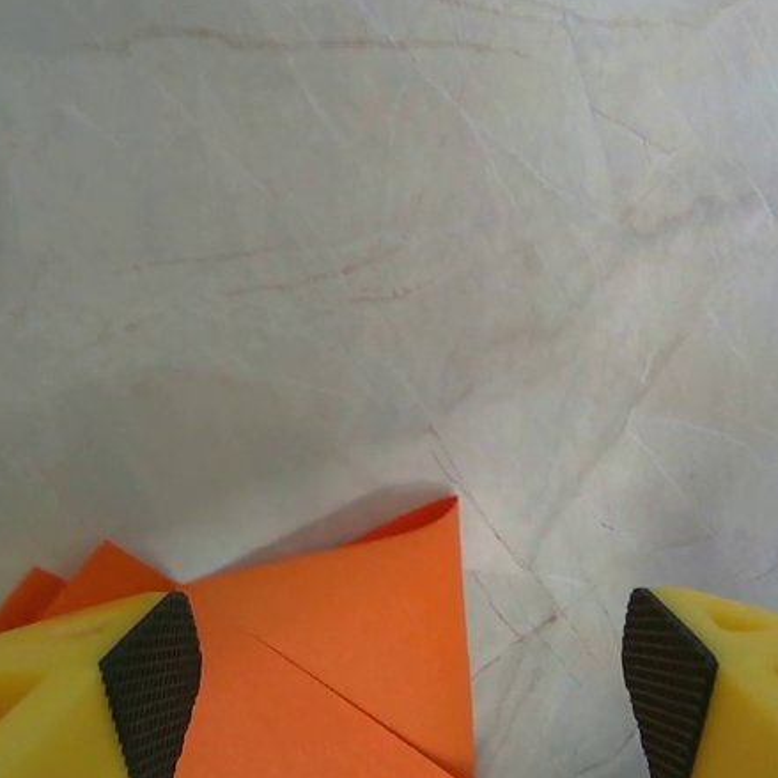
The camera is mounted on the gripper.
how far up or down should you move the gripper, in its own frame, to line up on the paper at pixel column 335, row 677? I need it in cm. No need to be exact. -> The gripper should go 2 cm down.
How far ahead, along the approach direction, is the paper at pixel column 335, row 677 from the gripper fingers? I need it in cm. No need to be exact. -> Estimated 1 cm.
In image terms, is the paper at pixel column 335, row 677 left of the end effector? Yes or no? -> yes
